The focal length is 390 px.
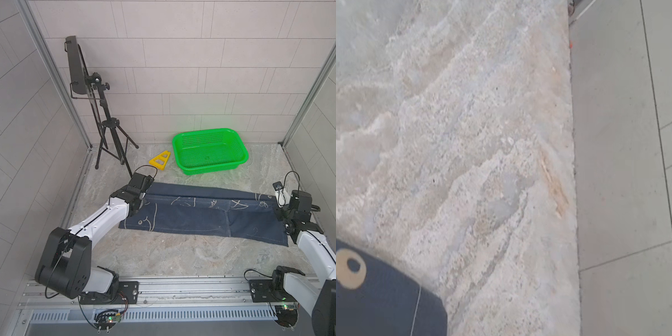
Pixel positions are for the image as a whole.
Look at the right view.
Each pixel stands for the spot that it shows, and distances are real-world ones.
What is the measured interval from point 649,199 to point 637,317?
3.63 inches

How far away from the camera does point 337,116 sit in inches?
9.06

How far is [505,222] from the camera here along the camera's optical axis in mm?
280

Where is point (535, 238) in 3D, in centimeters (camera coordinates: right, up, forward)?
(2.1, -5.0, 29.2)

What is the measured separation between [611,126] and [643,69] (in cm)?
5.3

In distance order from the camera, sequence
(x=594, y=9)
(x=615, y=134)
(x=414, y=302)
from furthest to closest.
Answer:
1. (x=594, y=9)
2. (x=615, y=134)
3. (x=414, y=302)

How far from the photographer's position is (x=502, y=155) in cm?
30.6

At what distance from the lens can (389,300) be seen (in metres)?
0.19

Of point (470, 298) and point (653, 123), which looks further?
point (653, 123)

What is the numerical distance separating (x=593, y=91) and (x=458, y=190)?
23.5cm

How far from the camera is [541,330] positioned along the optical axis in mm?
261

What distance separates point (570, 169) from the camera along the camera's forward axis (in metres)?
0.35

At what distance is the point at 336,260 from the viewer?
18.0 centimetres

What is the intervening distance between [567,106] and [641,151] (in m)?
0.07

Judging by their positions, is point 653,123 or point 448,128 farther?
point 653,123

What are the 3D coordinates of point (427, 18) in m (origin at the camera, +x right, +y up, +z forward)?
(-0.062, 0.105, 0.317)

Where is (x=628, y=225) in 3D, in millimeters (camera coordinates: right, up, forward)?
(104, -50, 356)

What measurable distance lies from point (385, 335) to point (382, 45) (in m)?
0.18

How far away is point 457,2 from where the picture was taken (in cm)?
34.8

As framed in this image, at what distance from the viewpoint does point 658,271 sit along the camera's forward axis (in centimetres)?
32.0

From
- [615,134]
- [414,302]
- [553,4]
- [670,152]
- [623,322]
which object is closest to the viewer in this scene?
[414,302]

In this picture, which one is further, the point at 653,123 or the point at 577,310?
the point at 653,123

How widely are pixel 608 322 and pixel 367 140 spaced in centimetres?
23.9
